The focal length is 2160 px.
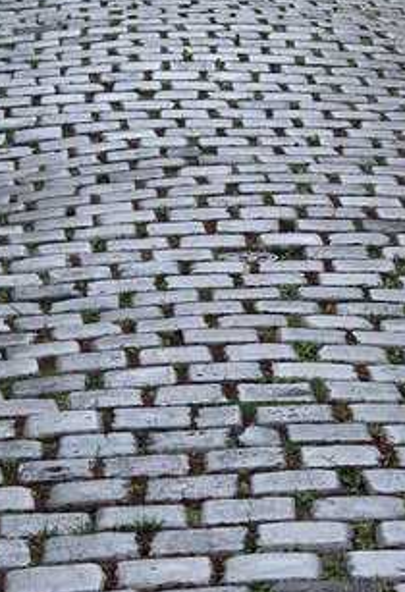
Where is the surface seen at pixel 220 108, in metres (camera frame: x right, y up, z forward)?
(0.07, 0.73, 8.47)

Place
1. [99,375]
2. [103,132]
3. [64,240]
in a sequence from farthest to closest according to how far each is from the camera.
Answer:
[103,132] > [64,240] > [99,375]

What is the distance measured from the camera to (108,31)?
1003 cm

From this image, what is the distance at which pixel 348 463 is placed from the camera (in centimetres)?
493

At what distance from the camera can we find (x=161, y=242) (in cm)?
669

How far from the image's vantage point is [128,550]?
14.6ft

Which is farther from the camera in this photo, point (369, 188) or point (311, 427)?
point (369, 188)

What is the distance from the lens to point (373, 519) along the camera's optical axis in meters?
4.62

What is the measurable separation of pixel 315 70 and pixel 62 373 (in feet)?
12.9

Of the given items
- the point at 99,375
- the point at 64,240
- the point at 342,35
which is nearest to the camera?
the point at 99,375

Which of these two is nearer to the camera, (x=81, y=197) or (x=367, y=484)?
(x=367, y=484)

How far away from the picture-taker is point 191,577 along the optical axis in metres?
4.33

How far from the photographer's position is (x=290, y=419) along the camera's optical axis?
520 cm

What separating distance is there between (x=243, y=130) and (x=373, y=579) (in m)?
4.00

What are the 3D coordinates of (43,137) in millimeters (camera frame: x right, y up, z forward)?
(-597, 593, 8114)

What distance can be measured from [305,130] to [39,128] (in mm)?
1013

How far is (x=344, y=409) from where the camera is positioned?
17.3ft

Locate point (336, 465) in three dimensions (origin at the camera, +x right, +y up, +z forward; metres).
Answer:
(0.30, -0.39, 4.92)

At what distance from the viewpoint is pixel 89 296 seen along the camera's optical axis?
6187mm

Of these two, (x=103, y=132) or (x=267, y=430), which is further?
(x=103, y=132)

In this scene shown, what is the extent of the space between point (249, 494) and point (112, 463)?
14.6 inches

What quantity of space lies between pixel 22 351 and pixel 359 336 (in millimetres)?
906

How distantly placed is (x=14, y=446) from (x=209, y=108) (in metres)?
3.62
